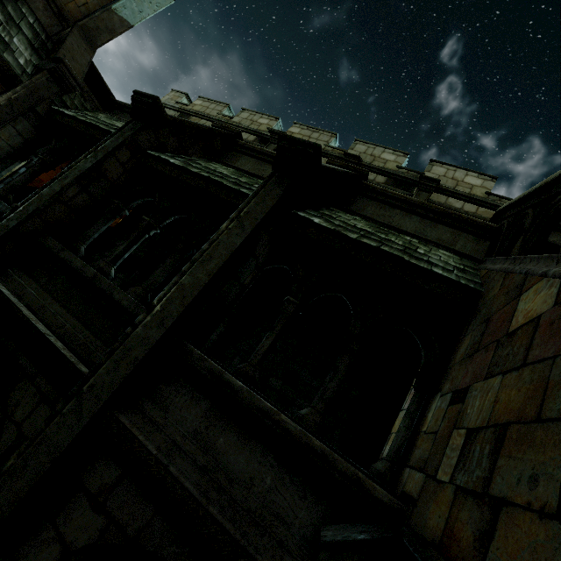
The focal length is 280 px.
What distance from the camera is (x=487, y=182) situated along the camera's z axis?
9.45 metres

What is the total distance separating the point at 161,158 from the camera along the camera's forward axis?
19.6ft

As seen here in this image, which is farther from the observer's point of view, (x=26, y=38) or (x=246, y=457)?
(x=26, y=38)

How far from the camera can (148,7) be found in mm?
8734

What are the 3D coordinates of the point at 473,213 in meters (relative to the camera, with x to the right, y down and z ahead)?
(6.16, -2.14, 8.95)

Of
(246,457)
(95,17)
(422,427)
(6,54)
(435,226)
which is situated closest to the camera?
(246,457)

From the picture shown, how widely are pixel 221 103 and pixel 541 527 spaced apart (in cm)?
1684

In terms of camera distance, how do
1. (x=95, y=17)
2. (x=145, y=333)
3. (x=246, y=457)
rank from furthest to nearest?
(x=95, y=17) → (x=145, y=333) → (x=246, y=457)

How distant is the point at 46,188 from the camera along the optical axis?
487cm

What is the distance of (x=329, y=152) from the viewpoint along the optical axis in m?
11.1

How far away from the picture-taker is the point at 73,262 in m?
4.37

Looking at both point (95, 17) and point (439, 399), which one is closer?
point (439, 399)

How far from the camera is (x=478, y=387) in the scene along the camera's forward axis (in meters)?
2.14

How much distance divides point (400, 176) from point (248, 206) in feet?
26.4

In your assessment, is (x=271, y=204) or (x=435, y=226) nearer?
(x=271, y=204)

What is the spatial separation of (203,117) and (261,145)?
3872mm

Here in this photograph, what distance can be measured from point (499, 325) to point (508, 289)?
448 millimetres

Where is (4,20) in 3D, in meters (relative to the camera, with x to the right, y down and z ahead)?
(-5.97, -5.63, 6.07)

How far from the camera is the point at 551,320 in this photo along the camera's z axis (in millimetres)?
1651

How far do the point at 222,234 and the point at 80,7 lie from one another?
9121mm

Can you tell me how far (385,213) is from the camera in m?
5.70

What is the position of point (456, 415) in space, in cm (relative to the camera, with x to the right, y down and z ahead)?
(142, 109, 227)

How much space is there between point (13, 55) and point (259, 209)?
282 inches
